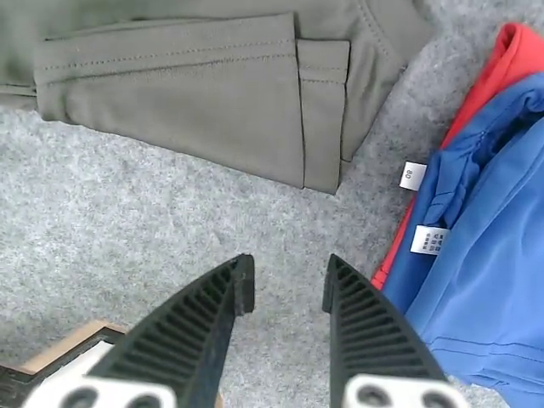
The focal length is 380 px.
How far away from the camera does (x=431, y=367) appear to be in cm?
8.3

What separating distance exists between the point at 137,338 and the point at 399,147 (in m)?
0.174

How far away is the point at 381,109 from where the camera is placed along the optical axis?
0.208 metres

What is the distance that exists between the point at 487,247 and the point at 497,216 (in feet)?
0.052

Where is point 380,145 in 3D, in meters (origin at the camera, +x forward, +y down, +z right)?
(0.214, -0.033, 0.056)

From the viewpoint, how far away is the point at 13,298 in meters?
0.224

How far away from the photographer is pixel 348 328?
0.317ft

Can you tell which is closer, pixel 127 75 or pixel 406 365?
pixel 406 365

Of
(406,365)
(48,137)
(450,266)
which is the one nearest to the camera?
(406,365)

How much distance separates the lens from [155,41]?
0.622ft

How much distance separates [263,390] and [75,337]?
124 mm

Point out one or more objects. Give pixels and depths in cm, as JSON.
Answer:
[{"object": "blue shirt", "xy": [493, 212], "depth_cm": 17.0}]

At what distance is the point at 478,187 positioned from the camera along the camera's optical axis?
0.174 metres

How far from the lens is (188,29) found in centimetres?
18.9

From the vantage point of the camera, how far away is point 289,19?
0.191 metres

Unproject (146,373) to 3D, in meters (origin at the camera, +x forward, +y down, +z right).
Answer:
(0.080, 0.035, -0.028)

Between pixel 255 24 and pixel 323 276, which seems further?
pixel 323 276

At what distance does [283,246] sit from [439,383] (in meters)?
0.155
